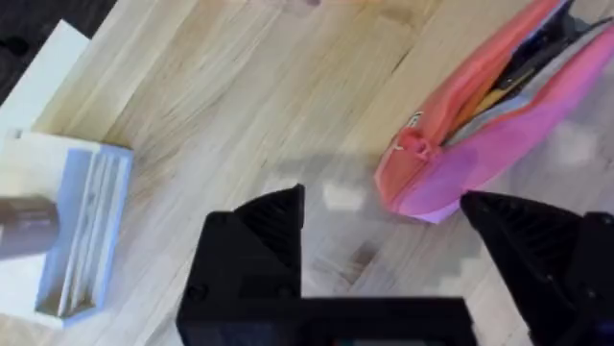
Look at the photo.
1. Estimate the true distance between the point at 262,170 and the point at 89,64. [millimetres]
Approximately 252 millimetres.
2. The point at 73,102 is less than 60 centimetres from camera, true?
Yes.
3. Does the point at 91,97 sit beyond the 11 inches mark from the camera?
Yes.
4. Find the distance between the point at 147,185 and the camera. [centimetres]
Approximately 39.0 centimetres.
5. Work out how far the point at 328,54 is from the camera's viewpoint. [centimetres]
Approximately 37.2 centimetres.
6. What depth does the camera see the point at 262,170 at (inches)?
Approximately 14.6 inches.
